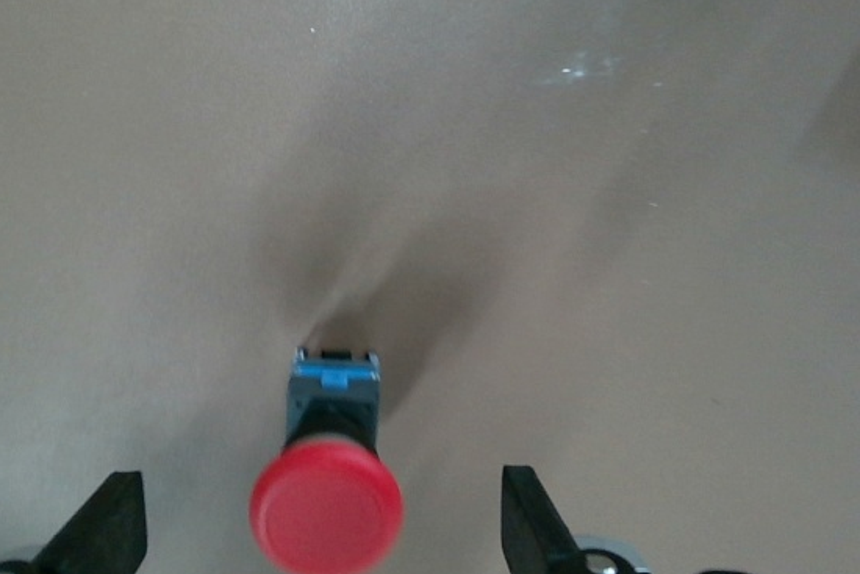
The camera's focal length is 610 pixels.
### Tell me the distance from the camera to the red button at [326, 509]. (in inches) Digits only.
5.9

